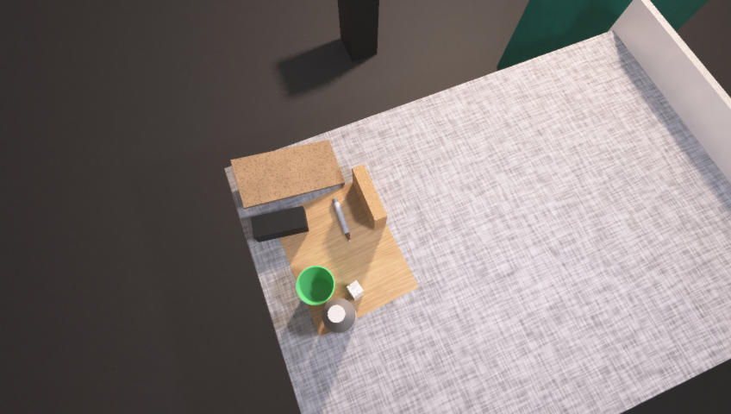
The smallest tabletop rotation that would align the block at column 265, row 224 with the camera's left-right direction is 13 deg.
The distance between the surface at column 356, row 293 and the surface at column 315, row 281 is 0.135 m.
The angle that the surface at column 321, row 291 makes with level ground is 0 deg.
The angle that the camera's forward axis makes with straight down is 18 deg.
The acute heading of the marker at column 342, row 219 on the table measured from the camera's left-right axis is 70 deg.
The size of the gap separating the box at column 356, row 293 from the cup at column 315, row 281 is 0.024 m.
